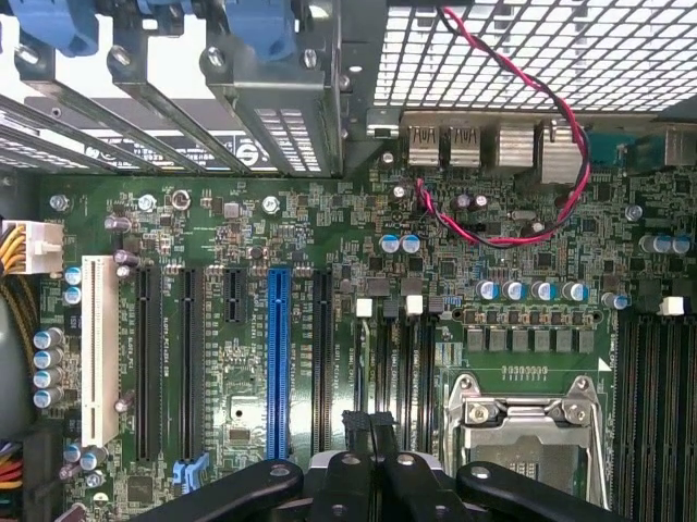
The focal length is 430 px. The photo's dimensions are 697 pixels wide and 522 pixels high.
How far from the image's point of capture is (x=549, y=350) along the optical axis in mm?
197

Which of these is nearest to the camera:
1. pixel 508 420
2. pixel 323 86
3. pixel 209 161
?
pixel 323 86

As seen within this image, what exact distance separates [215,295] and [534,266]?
0.151 m

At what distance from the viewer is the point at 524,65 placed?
0.415ft

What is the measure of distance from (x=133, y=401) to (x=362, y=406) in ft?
0.352

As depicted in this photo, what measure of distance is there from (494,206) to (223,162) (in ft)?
0.406

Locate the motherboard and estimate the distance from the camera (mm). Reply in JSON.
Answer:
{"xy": [219, 233], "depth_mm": 202}

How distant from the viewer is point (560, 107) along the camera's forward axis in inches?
3.81

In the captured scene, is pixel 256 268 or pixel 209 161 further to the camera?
pixel 256 268

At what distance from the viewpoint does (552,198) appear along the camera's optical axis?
7.93 inches

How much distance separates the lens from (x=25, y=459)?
0.593 feet

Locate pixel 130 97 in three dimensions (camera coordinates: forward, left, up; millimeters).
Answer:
(104, 53, 42)

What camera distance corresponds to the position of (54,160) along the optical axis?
174mm

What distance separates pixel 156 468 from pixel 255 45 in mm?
199

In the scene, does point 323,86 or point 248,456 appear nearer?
point 323,86

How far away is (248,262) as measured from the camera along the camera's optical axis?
0.202m

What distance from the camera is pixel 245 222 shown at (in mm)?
202

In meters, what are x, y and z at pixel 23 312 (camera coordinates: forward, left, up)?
(0.195, 0.150, -0.022)
